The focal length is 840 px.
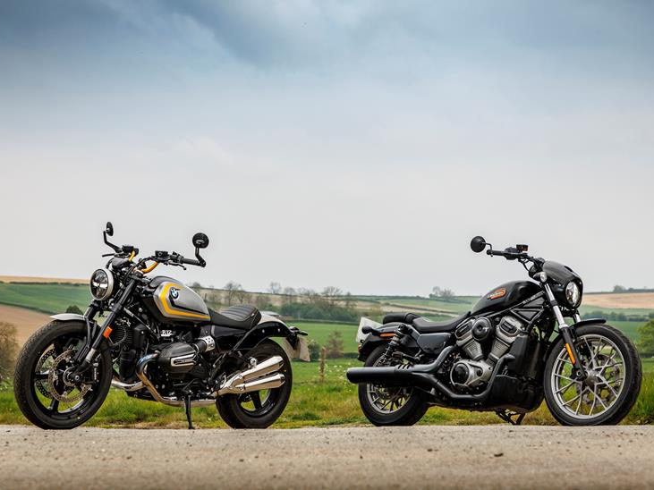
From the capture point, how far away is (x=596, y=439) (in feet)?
23.6

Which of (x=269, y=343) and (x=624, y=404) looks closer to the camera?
(x=624, y=404)

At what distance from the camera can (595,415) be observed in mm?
8265

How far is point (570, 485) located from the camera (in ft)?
17.6

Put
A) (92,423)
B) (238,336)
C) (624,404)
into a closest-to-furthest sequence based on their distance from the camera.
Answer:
1. (624,404)
2. (238,336)
3. (92,423)

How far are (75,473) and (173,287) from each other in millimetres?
3536

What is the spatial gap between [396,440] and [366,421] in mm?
7920

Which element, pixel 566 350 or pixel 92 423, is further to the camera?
pixel 92 423

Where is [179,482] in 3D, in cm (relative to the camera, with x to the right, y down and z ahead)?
(-96, 155, 547)

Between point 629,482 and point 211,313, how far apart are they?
5.37 m

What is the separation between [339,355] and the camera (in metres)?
27.7

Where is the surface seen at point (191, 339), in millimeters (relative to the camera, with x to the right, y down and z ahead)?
(-1515, 1052, 9347)

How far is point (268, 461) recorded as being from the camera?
20.3ft

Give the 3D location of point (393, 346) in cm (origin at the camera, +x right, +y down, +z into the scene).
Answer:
(77, 118, 973)

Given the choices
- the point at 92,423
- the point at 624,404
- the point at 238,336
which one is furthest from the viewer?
the point at 92,423

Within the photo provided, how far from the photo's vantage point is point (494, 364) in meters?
8.86

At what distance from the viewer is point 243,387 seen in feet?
31.2

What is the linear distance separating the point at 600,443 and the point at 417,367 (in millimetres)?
2601

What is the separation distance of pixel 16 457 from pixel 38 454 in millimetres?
177

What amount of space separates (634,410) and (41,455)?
8991 mm

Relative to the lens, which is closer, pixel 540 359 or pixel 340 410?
pixel 540 359

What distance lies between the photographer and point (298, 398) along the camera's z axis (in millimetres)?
18608

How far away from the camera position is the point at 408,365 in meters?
9.56
